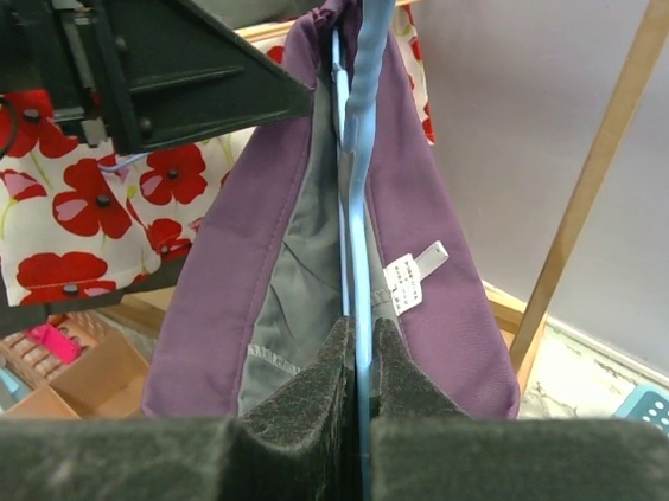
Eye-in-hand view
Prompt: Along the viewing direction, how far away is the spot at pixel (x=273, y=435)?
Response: Maybe 2.8 inches.

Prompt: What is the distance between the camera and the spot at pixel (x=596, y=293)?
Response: It's roughly 24.9 inches from the lens.

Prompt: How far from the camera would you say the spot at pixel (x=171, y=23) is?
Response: Around 8.1 inches.

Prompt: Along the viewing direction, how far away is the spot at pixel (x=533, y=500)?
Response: 1.1 inches.

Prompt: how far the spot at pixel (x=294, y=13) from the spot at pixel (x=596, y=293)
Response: roughly 19.2 inches

